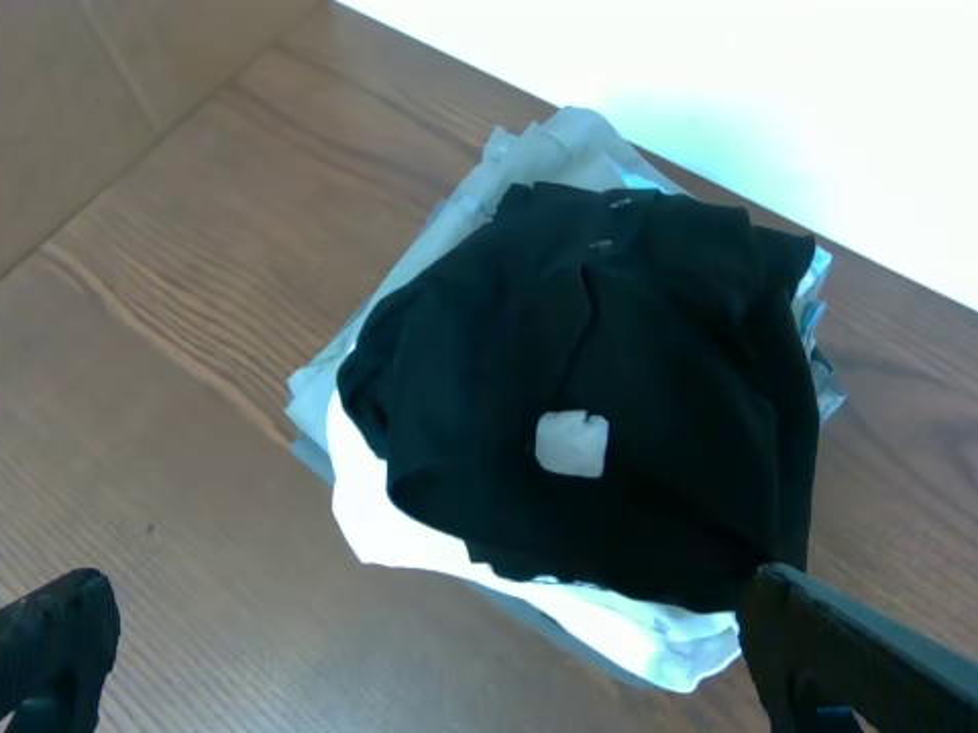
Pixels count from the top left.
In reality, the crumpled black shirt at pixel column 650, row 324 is 8.8 inches wide.
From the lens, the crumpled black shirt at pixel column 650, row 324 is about 11.1 inches away.
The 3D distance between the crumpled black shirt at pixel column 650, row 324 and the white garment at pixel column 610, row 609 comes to 5.1 inches.
